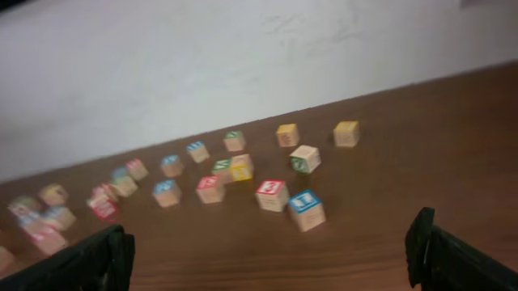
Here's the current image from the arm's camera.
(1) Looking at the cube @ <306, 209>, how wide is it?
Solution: approx. 0.038 metres
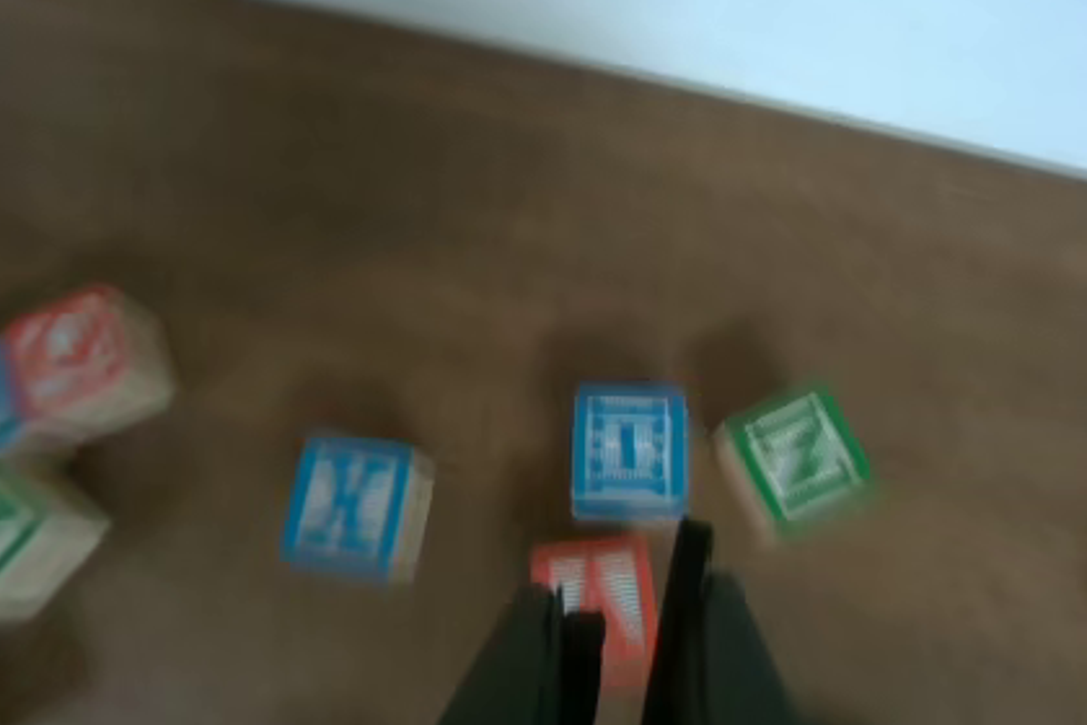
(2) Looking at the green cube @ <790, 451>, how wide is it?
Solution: approx. 0.034 metres
